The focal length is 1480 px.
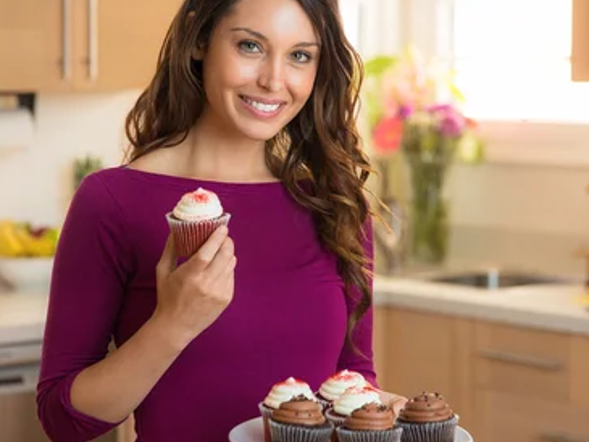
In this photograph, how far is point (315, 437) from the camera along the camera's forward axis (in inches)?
69.6

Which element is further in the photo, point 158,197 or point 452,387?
point 452,387

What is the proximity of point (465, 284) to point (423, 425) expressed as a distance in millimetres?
2834

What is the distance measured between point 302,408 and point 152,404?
1.05ft

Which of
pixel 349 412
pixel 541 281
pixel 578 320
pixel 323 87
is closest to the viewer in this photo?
pixel 349 412

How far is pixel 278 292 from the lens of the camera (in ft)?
6.80

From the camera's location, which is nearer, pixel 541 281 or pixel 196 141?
pixel 196 141

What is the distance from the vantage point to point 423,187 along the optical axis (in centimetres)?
472

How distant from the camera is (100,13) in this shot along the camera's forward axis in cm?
388

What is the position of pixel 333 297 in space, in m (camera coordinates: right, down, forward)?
(0.06, 0.11, 2.14)

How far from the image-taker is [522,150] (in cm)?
473

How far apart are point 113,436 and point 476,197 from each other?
169 cm

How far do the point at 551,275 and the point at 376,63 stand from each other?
2.87 feet

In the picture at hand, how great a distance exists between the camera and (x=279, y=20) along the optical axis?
199 cm

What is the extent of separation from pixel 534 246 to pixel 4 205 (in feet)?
5.48

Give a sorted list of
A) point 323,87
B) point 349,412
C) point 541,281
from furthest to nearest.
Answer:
point 541,281 → point 323,87 → point 349,412

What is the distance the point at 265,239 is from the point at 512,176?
2.76 meters

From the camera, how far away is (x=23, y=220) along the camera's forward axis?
4223mm

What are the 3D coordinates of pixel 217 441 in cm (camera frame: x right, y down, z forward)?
(-11, 30, 203)

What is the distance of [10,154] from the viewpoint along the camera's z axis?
4167 millimetres

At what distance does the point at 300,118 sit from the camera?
2.20 meters

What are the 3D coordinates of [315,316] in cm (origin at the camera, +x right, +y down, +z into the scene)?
(3, 14, 209)

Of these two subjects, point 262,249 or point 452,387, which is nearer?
point 262,249
